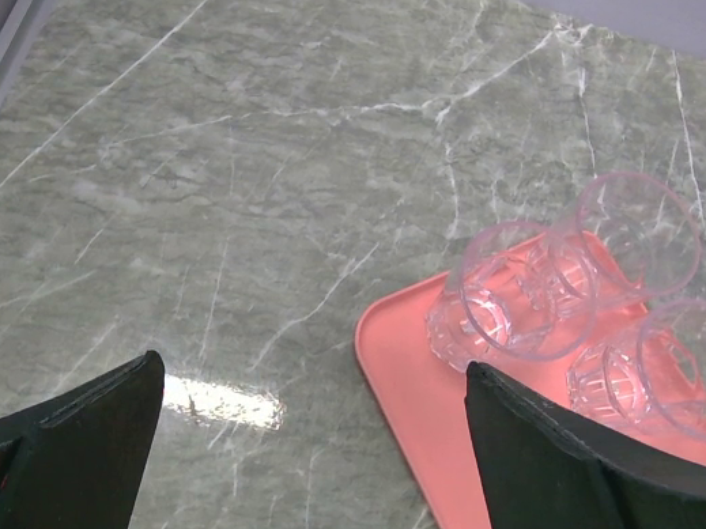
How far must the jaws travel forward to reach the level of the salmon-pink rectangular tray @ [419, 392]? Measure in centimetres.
10.8 cm
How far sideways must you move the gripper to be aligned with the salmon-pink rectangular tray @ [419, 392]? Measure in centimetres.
Right: 6.3 cm
